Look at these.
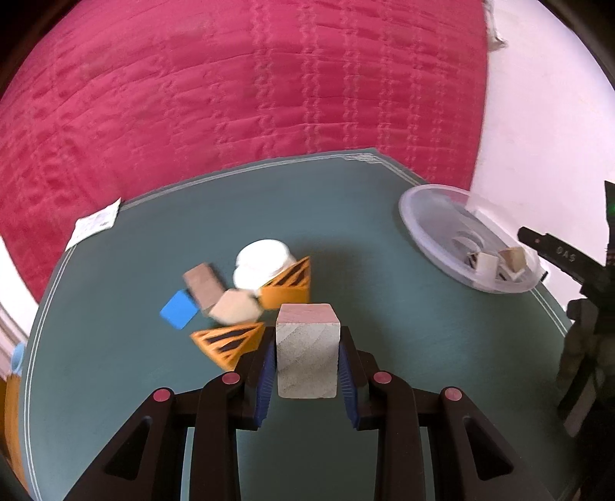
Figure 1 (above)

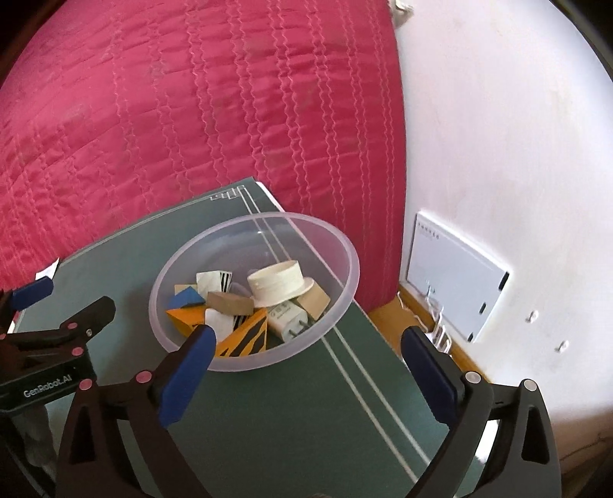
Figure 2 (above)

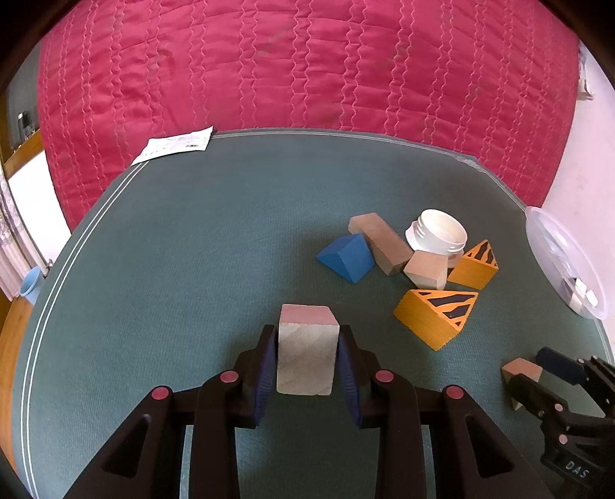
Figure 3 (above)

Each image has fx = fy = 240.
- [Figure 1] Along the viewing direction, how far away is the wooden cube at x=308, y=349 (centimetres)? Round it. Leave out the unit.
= 11
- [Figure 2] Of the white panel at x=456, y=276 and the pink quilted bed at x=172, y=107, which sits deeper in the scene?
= white panel
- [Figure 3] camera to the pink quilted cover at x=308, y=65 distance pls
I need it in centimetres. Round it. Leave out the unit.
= 32
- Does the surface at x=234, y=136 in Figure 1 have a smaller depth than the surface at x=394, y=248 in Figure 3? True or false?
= false
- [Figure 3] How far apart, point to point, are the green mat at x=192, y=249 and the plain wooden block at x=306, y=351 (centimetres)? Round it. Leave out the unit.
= 13
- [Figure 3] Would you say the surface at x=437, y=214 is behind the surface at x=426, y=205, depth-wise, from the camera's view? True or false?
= false
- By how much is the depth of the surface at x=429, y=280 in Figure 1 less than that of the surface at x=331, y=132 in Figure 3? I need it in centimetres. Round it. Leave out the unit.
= 17
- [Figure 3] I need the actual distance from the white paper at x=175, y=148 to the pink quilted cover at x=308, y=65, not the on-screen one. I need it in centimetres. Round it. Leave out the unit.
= 29
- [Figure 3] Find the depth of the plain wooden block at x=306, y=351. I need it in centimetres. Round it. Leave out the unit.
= 11
